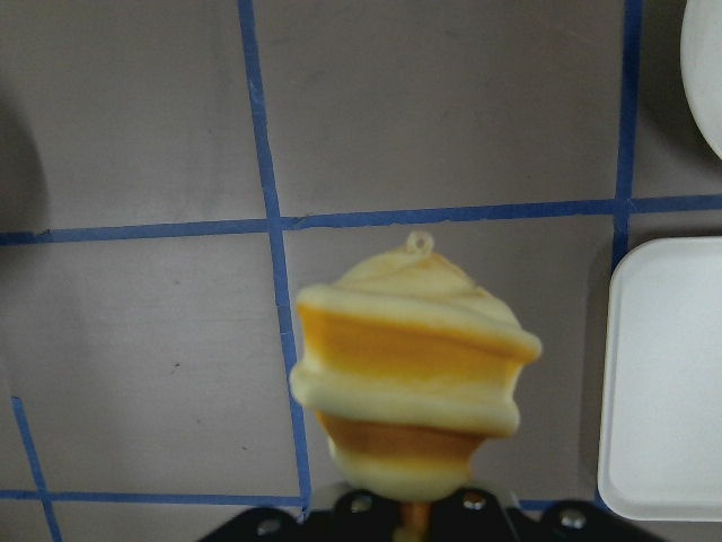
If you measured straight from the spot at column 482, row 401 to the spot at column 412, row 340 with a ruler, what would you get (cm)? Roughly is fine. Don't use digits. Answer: Two centimetres
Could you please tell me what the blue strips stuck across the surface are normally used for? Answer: Tape like this is normally used for masking edges when painting or for marking out areas.
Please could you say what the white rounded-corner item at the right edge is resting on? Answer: A grey surface marked with tape
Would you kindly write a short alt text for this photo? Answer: Gripper with a yellow and cream swirled object
